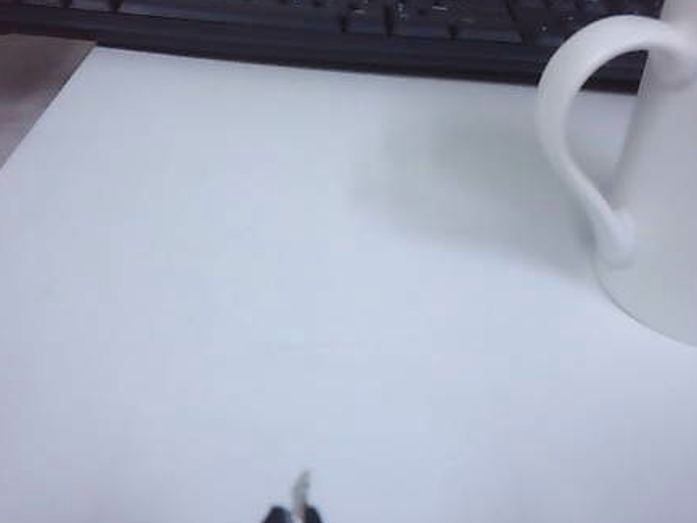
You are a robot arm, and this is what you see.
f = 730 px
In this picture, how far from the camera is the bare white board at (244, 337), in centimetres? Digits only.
23.0

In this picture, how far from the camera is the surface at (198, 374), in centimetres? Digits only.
21.7

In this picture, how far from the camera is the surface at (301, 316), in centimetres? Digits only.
23.9

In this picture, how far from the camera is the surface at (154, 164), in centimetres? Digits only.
30.0

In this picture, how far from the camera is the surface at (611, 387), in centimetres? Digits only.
22.7

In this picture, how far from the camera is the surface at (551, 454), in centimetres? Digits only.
20.6

